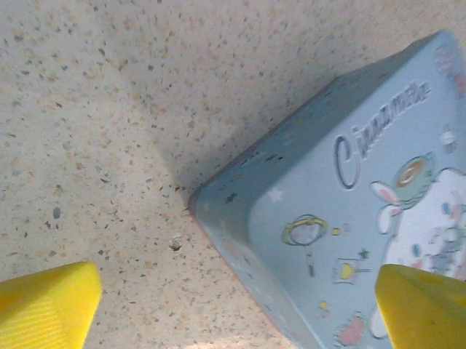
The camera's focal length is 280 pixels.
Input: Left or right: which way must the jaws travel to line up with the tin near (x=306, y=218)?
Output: It's right for the tin near (x=306, y=218).
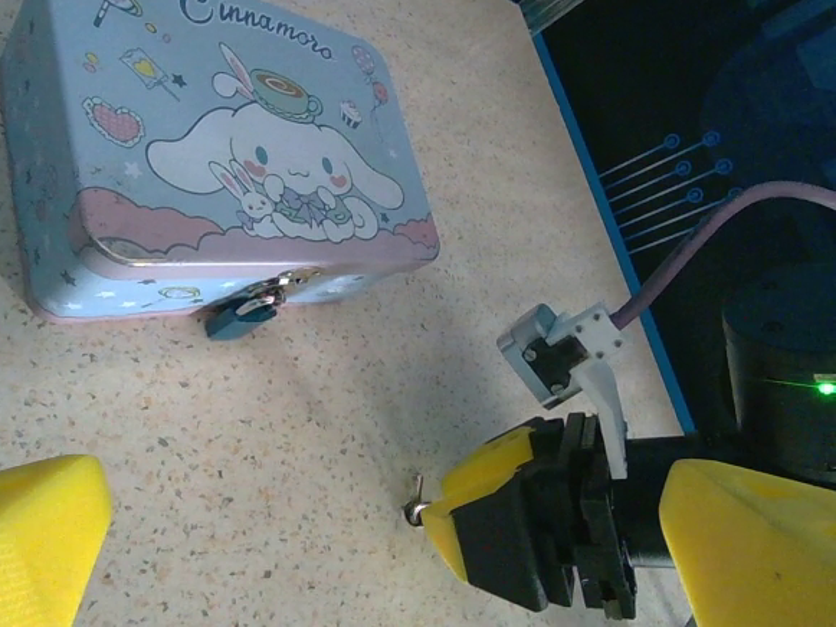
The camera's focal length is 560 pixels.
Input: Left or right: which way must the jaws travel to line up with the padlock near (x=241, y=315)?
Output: It's left for the padlock near (x=241, y=315).
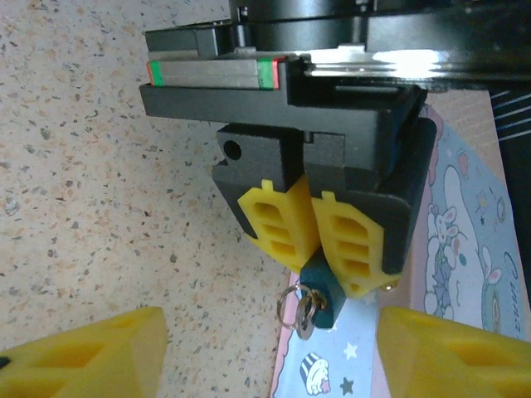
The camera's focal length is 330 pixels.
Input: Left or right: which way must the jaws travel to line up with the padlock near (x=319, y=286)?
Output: It's right for the padlock near (x=319, y=286).
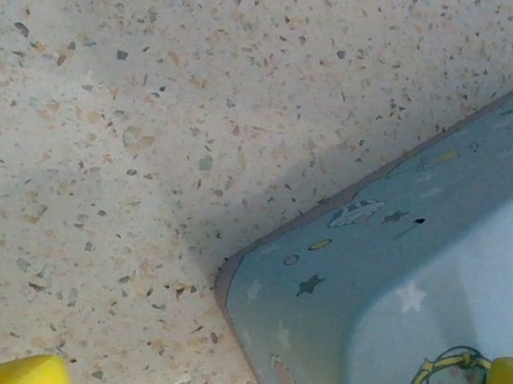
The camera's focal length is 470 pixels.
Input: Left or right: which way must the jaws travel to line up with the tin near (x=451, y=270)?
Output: It's right for the tin near (x=451, y=270).
